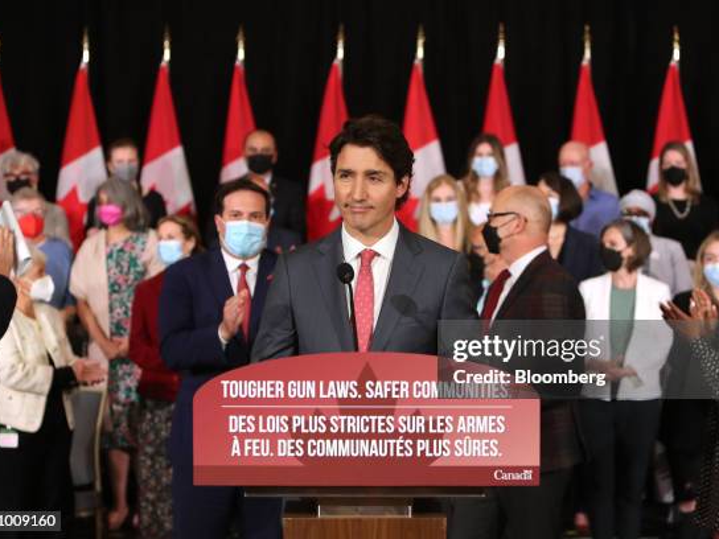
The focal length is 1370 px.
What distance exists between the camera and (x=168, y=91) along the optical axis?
29.0ft

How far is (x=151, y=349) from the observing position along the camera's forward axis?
19.6 ft

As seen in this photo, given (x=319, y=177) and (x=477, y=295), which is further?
(x=319, y=177)

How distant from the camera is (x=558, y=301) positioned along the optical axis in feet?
15.9

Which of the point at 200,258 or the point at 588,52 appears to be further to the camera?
the point at 588,52

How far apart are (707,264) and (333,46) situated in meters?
3.46

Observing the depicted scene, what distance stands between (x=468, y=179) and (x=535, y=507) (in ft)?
10.3

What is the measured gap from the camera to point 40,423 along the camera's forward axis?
574 cm

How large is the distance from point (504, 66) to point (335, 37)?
1148 mm

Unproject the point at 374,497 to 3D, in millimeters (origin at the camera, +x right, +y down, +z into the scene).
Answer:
(35, 526, 3148)

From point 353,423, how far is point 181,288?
6.30ft

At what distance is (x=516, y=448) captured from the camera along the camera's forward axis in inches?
125

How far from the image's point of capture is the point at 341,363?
3.14m

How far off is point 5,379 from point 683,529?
3.28 meters

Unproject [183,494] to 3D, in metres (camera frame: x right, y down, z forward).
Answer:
(-0.60, 0.77, 4.66)

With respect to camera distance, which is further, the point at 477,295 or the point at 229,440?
the point at 477,295

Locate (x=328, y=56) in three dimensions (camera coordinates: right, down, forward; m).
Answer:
(-0.21, -1.42, 9.12)

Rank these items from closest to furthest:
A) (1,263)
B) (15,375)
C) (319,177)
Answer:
(1,263), (15,375), (319,177)

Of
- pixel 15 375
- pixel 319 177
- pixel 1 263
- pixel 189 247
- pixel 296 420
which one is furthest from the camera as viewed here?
pixel 319 177

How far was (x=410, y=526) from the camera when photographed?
3099 mm

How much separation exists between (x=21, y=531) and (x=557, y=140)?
4812 millimetres

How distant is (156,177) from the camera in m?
8.72

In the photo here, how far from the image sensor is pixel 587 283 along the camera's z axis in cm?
655
